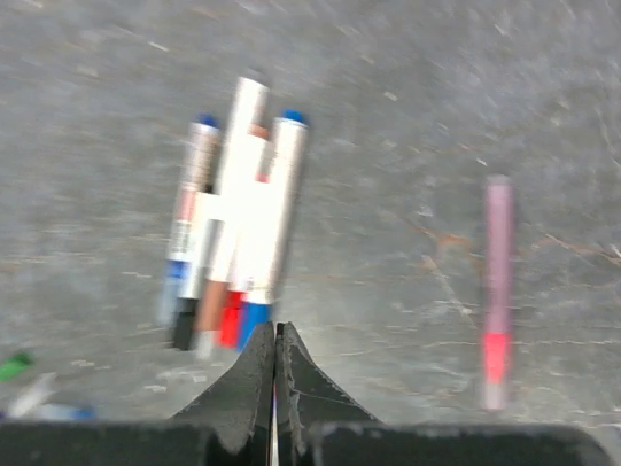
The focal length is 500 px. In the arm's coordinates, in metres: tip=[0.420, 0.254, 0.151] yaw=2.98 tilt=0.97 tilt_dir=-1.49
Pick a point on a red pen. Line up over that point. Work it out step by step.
Red pen: at (497, 200)
Where the gripper would land: (359, 317)
Error right in the picture ≈ 0.074 m
Error up in the picture ≈ 0.062 m
Picture right, in the arm's axes = (cos(yaw), sin(yaw)) = (cos(2.98), sin(2.98)) = (-0.987, 0.161)
Picture up, in the arm's axes = (-sin(yaw), cos(yaw)) = (-0.161, -0.987)
Move = error right · picture right + error up · picture up = 0.074 · (-0.987, 0.161) + 0.062 · (-0.161, -0.987) = (-0.083, -0.049) m
Goal = tip + move = (0.420, 0.254) + (-0.083, -0.049) = (0.337, 0.205) m
Length of the move = √((-0.083)² + (-0.049)²) = 0.096 m
Already lined up (within 0.02 m)? 0.096 ≥ 0.02, so no
